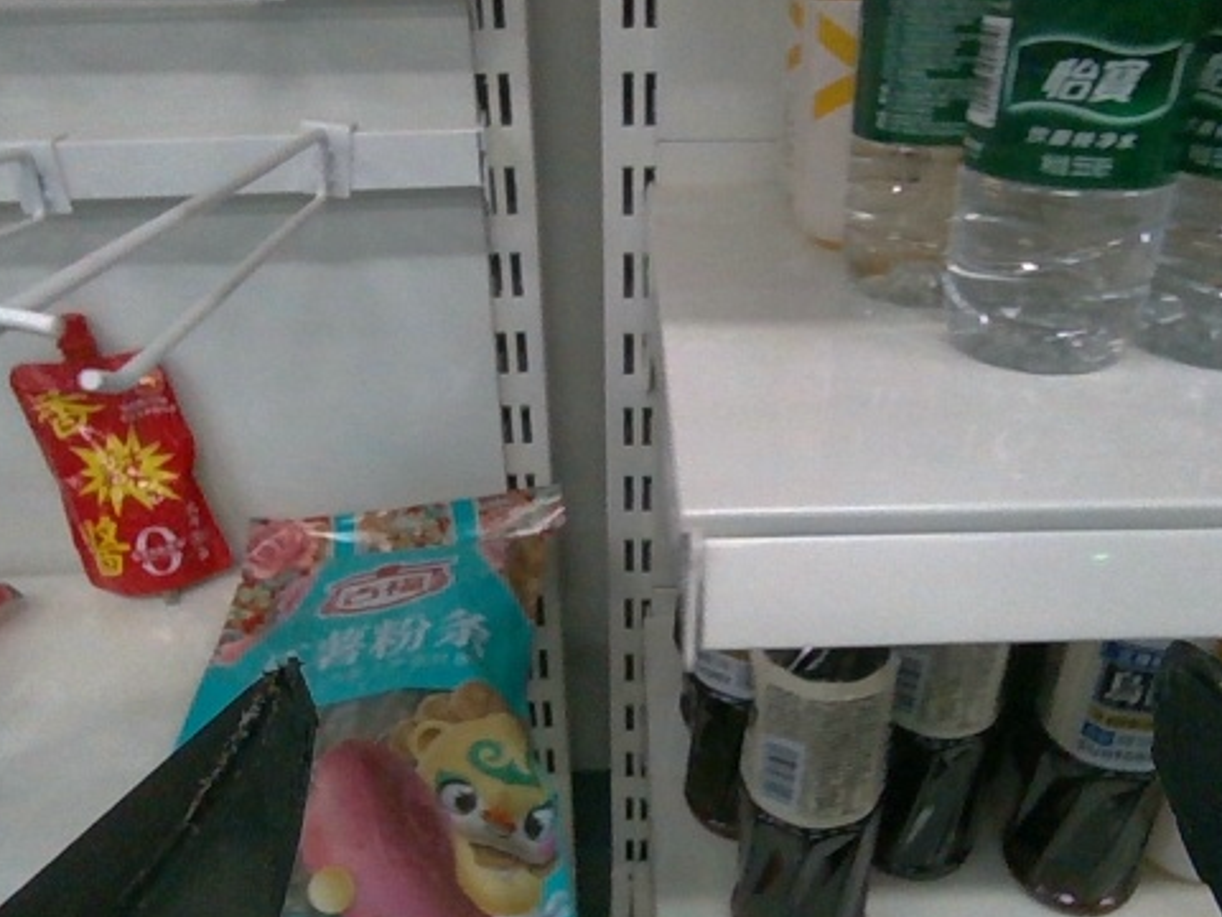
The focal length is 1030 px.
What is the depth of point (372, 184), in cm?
53.2
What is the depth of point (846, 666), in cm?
39.5
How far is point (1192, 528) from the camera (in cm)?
26.7
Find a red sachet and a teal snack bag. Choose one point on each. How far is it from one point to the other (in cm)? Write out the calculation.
Red sachet: at (115, 469), depth ≈ 61.3 cm
Teal snack bag: at (421, 790), depth ≈ 44.2 cm
Gap across the image ≈ 26.0 cm
Depth gap = 61.3 - 44.2 = 17.1 cm
Distance = √(gap across the image² + depth gap²) = √(26.0² + 17.1²) = 31.1 cm
